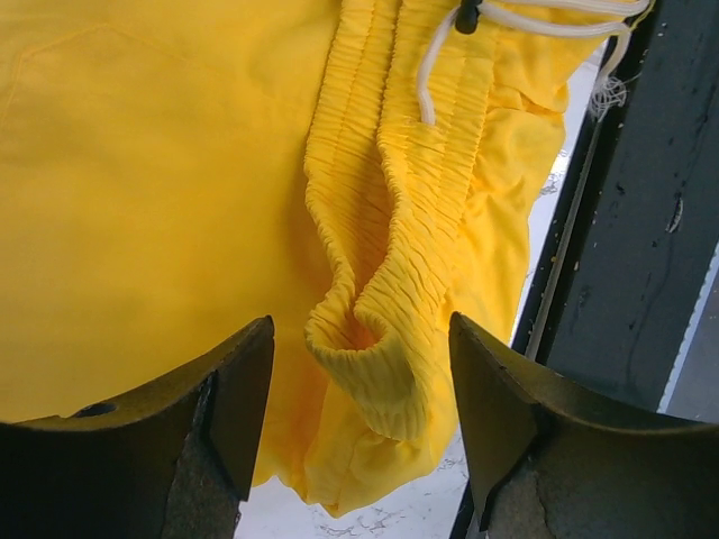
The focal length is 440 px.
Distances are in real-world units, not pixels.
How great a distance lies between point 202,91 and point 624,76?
0.247 m

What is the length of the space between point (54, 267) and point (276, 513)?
0.594 feet

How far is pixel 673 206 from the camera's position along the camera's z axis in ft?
0.959

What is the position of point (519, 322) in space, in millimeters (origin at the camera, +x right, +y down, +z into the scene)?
(98, 33, 280)

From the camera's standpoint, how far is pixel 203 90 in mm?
167

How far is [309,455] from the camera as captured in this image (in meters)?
0.186

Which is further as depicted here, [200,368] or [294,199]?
[294,199]

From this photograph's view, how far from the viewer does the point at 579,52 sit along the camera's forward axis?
0.688ft

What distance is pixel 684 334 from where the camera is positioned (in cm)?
32.2

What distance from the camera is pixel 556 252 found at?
0.280 meters

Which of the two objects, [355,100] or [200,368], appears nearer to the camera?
[200,368]

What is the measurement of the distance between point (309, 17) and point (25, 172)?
0.119 meters

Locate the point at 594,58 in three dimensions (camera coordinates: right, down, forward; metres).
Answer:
(0.134, -0.124, 0.255)

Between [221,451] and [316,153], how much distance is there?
0.130 meters

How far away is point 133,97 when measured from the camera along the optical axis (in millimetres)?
156

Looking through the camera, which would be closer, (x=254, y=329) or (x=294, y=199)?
(x=254, y=329)

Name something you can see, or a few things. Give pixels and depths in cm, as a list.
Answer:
- ribbed waistband [382,371]: 14.0 cm

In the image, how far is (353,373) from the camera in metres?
0.139
